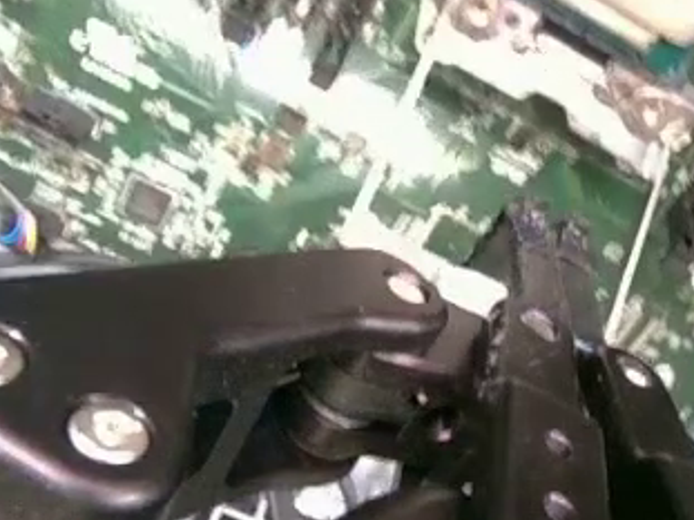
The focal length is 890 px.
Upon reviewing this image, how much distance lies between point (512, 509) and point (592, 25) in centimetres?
14.5

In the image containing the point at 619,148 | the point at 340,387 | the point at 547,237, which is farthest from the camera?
the point at 619,148

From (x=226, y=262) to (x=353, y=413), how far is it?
24 mm

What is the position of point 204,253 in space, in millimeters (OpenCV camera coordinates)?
(-37, -1, 244)

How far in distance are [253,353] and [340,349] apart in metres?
0.014

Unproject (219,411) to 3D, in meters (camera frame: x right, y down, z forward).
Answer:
(-0.014, 0.017, 0.098)

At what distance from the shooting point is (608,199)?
0.219 metres

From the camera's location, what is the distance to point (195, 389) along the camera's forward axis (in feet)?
0.271

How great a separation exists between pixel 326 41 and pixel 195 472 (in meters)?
0.127

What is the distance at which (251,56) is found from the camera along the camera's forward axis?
0.216 metres

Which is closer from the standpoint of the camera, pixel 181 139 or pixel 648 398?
pixel 648 398

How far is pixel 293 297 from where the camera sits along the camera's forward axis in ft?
0.332

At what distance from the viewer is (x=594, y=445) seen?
3.62 inches

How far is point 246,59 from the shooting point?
0.216 m

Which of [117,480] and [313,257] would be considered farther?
[313,257]

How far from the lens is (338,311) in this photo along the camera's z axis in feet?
0.336

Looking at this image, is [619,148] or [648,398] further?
[619,148]

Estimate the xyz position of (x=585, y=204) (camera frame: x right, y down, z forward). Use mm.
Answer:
(61, -14, 221)

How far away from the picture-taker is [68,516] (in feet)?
0.218

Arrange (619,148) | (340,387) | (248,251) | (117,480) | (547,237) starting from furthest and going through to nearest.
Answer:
(248,251)
(619,148)
(547,237)
(340,387)
(117,480)

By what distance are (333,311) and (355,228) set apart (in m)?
0.132

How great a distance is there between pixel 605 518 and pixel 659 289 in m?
0.161

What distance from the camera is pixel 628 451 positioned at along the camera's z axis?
102mm
